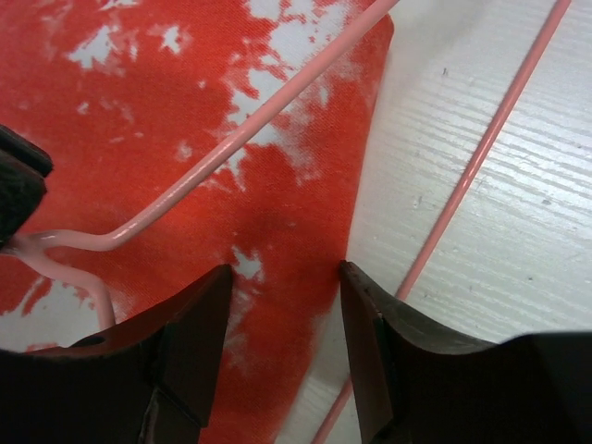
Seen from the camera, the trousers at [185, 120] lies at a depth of 14.2 cm.
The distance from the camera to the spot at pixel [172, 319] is 8.8 cm.
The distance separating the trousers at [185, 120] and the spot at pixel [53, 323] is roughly 10.2 cm.
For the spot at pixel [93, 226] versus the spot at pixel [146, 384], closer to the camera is the spot at pixel [146, 384].
